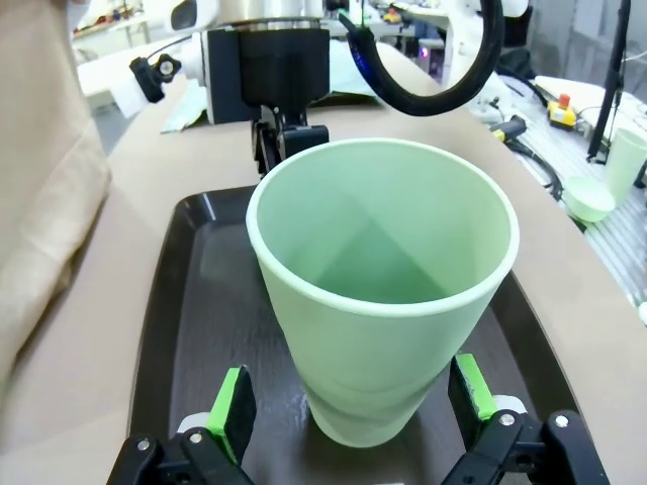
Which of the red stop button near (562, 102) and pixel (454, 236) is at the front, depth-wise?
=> Pixel (454, 236).
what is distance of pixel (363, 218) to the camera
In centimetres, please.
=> 15.5 cm.
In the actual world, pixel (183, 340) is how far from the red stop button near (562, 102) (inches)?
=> 43.5 in.
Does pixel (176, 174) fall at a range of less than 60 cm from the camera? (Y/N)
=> Y.
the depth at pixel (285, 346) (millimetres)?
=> 261 mm.
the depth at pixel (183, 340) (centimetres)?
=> 26.7 cm.
